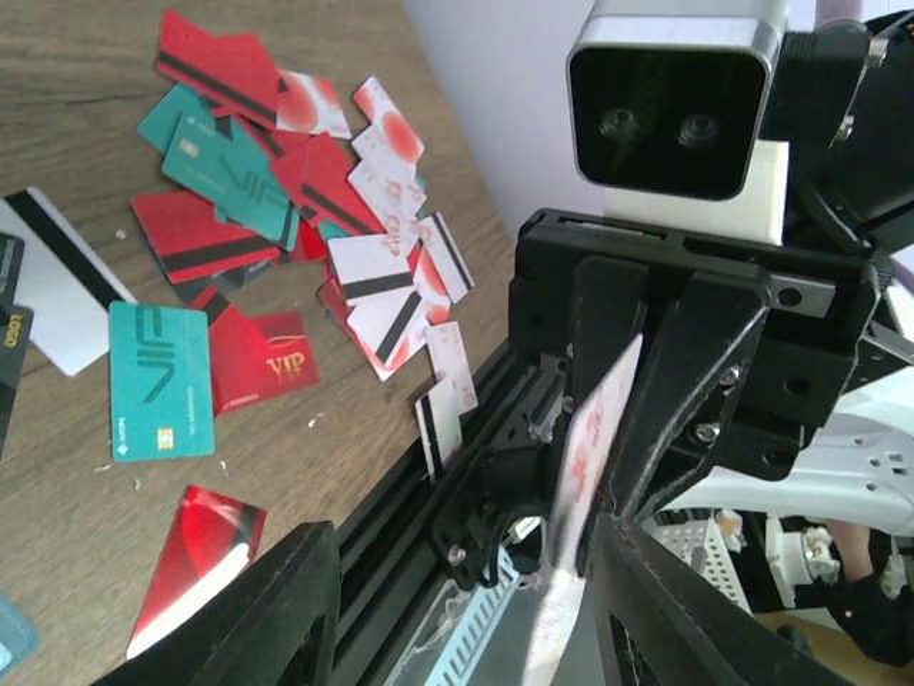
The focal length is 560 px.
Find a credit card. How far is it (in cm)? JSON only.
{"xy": [67, 286], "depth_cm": 28.3}
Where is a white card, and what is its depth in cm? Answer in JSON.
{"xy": [446, 342], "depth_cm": 52.8}
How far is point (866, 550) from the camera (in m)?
1.25
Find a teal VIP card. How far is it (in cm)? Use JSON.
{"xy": [160, 343], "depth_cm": 31.4}
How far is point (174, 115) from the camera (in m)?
0.36
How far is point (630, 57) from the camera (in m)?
0.12
